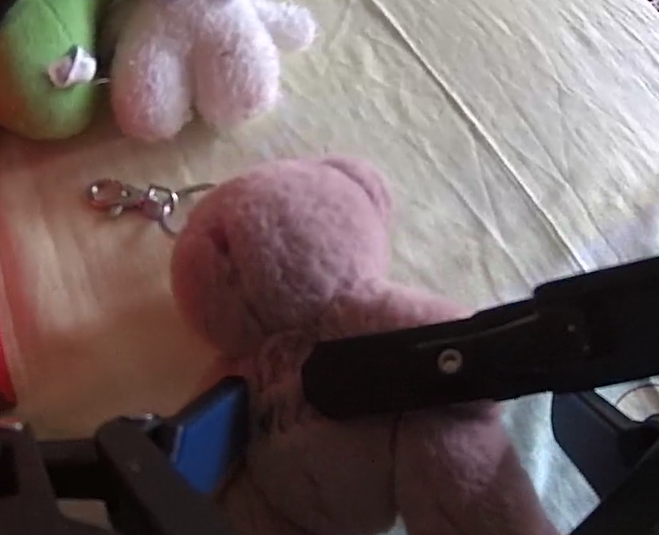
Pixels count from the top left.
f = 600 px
Question: From the camera, how far is the metal key clip at pixel column 125, row 197?
Answer: Around 22.3 cm.

Question: Let me know the depth of the surface at column 428, row 10.
Answer: The camera is 29.6 cm from the surface at column 428, row 10.

Question: From the pink teddy bear at pixel column 295, row 261, how far is the green plush at pixel column 39, row 12?
Answer: Looks like 14.4 cm.

Question: Which is nearer to the camera, would you say: the pink teddy bear at pixel column 295, row 261 or the surface at column 57, row 63?
Answer: The pink teddy bear at pixel column 295, row 261.

Question: Tell me which of the surface at column 195, row 458 and the surface at column 521, row 149 sits nearer to the lens.
Answer: The surface at column 195, row 458, it seems.

Question: The green plush at pixel column 39, row 12 is less than 30 cm from camera, true?
Answer: yep

Question: depth of the surface at column 422, row 228
Answer: 23.1 cm.

